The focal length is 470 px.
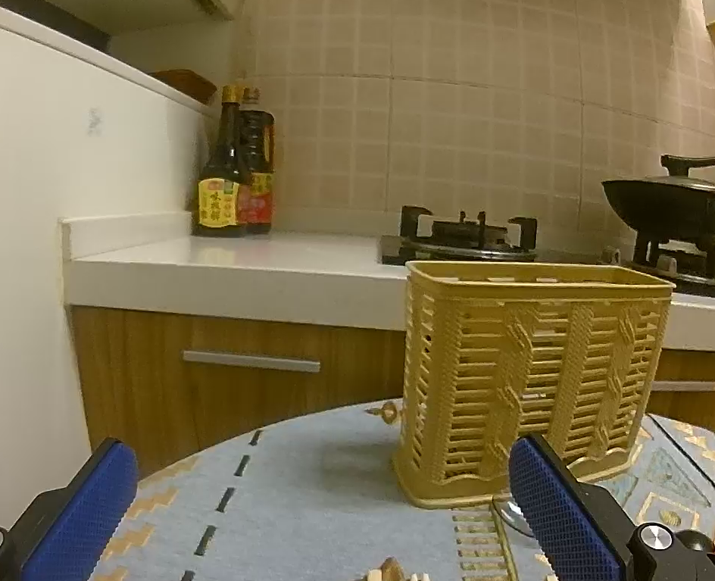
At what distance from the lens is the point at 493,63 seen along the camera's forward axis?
3.065 ft

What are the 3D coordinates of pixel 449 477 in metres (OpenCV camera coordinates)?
(0.059, 0.115, 0.270)

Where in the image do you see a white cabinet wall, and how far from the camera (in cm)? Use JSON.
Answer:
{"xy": [7, 235], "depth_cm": 34.5}

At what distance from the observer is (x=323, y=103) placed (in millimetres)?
969

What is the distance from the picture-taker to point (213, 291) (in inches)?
17.19

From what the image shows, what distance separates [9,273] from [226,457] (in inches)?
10.87

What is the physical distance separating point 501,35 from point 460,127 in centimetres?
25.7

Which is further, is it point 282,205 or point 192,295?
point 282,205

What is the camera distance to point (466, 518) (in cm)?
25.8

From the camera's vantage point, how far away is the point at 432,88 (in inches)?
37.54

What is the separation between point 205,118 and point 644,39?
1073 millimetres

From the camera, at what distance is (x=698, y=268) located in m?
0.67

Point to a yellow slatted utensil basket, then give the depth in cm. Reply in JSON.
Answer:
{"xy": [533, 379], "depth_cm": 25.7}

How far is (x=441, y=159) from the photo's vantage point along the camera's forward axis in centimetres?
98.1

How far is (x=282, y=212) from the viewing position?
1015 mm

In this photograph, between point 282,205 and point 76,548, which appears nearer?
point 76,548

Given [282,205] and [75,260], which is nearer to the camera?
[75,260]

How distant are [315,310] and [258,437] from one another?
0.14 meters

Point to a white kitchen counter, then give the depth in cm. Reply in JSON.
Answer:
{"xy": [249, 265], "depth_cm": 44.9}

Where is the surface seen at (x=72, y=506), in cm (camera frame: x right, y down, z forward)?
(-5.4, 4.1, 6.9)
